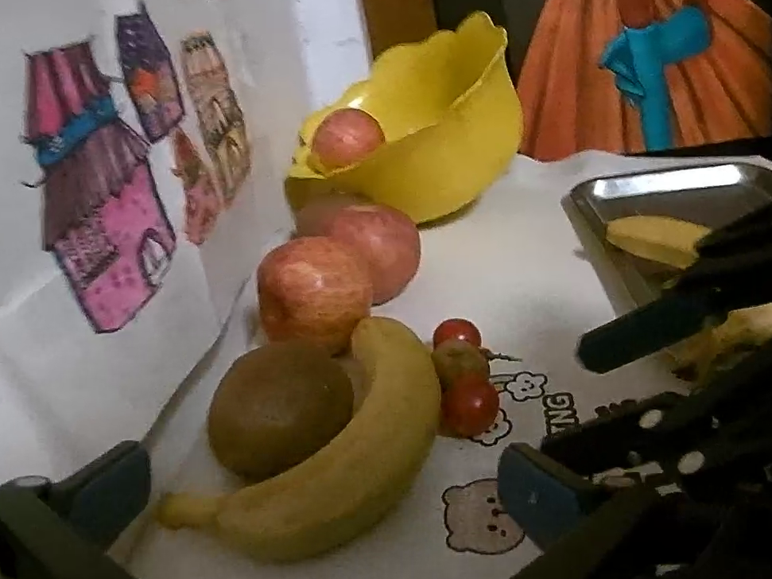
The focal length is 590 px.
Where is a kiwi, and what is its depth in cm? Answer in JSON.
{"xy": [284, 398], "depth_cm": 22.6}
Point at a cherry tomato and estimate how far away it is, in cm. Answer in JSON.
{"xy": [469, 406], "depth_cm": 23.7}
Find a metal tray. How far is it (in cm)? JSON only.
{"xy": [712, 193], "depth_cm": 42.4}
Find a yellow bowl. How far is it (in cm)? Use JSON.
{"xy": [429, 86], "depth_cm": 52.8}
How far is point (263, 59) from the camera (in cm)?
44.6
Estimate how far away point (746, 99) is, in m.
0.848
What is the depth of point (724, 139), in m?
0.878
